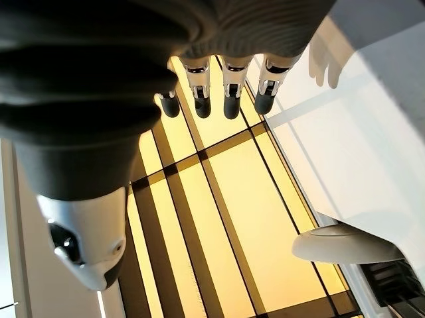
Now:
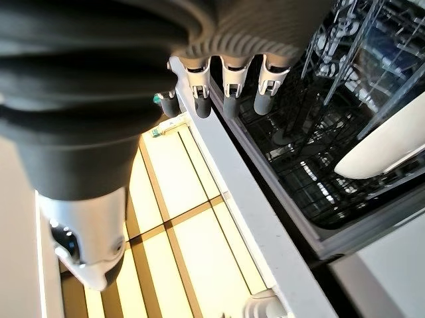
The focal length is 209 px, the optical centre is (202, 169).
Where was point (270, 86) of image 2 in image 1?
on the gripper
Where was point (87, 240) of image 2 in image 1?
on the gripper
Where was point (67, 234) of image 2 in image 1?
on the gripper
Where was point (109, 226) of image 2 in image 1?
on the gripper
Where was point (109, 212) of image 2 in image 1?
on the gripper
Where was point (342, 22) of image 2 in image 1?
out of view
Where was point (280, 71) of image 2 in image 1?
on the gripper
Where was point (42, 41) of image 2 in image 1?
on the gripper
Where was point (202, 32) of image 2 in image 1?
on the gripper
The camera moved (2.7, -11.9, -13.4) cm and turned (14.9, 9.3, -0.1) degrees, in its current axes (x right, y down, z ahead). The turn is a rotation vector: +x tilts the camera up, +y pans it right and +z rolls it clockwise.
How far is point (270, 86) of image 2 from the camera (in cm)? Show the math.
Match in image 1: it moves with the camera, so can't triangulate
Estimated depth: about 13.3 cm
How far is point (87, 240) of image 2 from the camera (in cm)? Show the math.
Match in image 1: it moves with the camera, so can't triangulate
Estimated depth: about 7.7 cm
